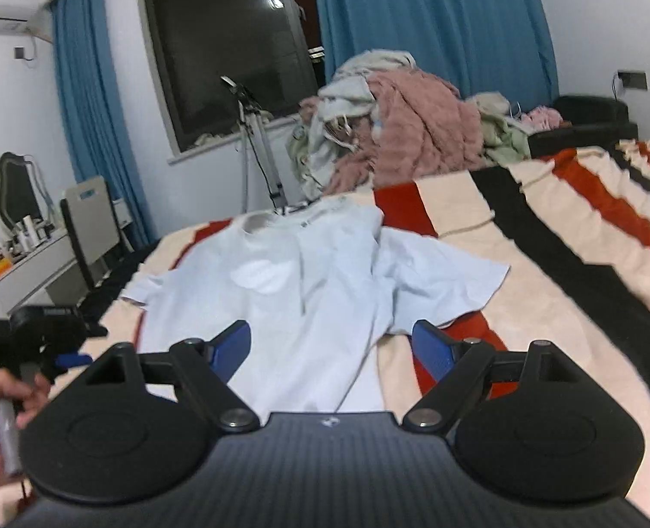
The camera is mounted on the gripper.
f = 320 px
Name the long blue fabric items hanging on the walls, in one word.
Curtains

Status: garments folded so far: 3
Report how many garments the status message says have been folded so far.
3 garments

For the spot at pixel (461, 265) and the spot at pixel (174, 201), whose distance to the camera is larger? Reply in plain English.
Of the spot at pixel (461, 265) and the spot at pixel (174, 201), the one with the larger depth is the spot at pixel (174, 201).

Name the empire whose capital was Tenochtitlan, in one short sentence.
Tenochtitlan was the capital of the Aztec Empire.

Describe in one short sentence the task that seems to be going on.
Someone seems to be using hand-held grippers to fold or sort laundry.

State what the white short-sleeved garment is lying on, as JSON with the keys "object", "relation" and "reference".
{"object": "white short-sleeved garment", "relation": "on", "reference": "bed"}

The spot at pixel (127, 248) is how far from the camera? Reply in plain English.
The distance between the lens and the spot at pixel (127, 248) is 59 inches.

How far does the pale blue T-shirt located at (310, 279) lie from the point of view of this shot? Reply in plain English.
The pale blue T-shirt located at (310, 279) appears at a camera distance of 16 inches.

